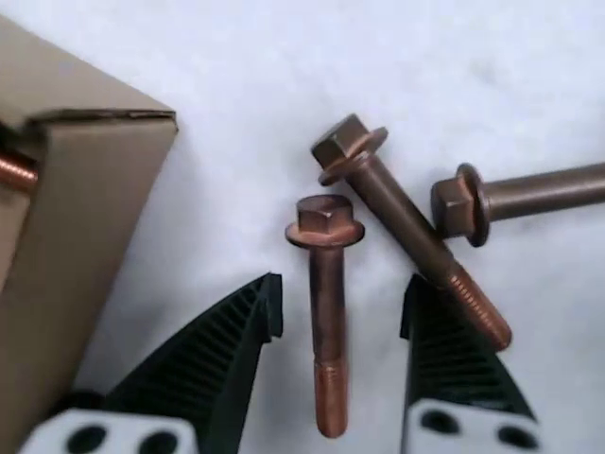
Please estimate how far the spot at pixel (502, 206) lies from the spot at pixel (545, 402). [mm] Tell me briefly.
The distance is about 66 millimeters.

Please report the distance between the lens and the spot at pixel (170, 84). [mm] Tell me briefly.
Looks like 117 millimeters.

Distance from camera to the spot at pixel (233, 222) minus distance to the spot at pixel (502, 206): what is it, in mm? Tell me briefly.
Roughly 21 millimeters.

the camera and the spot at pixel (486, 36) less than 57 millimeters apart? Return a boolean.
false

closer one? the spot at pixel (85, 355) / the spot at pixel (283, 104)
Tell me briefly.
The spot at pixel (283, 104) is in front.

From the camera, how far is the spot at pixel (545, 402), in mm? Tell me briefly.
Roughly 127 millimeters from the viewpoint.

